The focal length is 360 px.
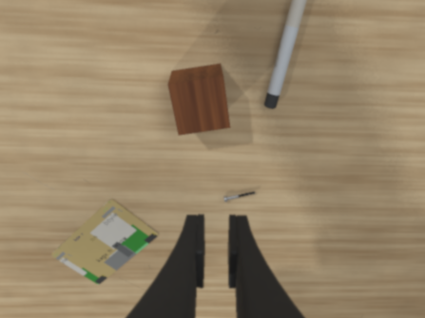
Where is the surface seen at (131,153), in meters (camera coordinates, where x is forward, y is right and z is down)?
(0.278, -0.063, -0.004)

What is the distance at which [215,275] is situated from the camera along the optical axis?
34.0 cm

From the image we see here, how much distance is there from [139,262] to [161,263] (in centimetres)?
2.0

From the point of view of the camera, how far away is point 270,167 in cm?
28.7

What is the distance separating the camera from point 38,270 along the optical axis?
330 mm

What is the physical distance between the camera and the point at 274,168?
288 mm

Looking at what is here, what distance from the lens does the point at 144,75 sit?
0.820ft

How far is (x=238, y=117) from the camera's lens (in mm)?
267

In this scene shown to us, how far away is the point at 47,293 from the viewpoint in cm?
34.4

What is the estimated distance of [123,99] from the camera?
0.257 m

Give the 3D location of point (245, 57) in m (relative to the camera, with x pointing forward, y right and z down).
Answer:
(0.246, 0.023, -0.070)

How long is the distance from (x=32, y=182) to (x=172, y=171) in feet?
0.369

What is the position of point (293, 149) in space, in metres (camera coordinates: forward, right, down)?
(0.281, 0.063, -0.007)

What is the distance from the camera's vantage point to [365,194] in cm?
30.2
